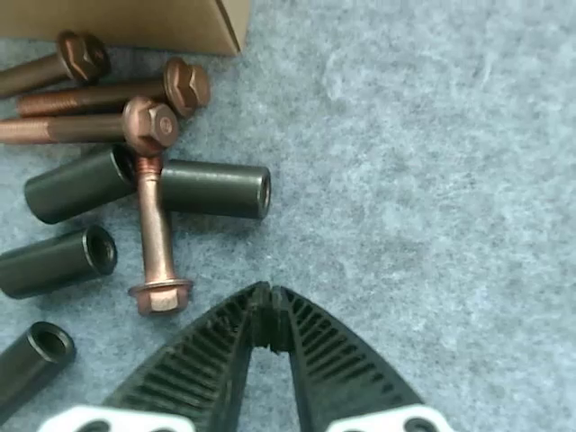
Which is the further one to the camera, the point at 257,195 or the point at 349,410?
the point at 257,195

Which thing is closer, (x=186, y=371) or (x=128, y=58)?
(x=186, y=371)

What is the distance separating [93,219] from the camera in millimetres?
152

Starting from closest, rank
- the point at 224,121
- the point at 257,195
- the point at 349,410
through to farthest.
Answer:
the point at 349,410
the point at 257,195
the point at 224,121

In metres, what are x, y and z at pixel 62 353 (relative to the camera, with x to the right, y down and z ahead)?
(-0.080, 0.046, 0.138)

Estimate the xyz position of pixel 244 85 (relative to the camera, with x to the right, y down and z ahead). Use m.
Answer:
(-0.020, -0.050, 0.154)

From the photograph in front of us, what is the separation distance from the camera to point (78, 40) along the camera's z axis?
14.9 cm

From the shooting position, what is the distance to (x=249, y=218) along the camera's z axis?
0.137 metres

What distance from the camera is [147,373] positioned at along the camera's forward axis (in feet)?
0.280

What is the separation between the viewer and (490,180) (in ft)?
0.456

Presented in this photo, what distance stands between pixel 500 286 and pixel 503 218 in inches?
0.90

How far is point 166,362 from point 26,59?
5.85 inches

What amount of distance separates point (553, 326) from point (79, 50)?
189 mm

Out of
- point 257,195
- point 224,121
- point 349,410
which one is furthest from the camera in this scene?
point 224,121

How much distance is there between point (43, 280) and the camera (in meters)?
0.137

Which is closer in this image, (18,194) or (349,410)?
(349,410)

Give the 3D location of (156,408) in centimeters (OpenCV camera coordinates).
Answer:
(-2.7, 3.7, 7.8)

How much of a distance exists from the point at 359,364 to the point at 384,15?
12.5 centimetres

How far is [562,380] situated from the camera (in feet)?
0.421

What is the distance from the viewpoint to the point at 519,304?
0.133m

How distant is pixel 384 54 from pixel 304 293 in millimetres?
92

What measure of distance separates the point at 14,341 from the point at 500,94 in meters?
0.186

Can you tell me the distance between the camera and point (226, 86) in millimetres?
154
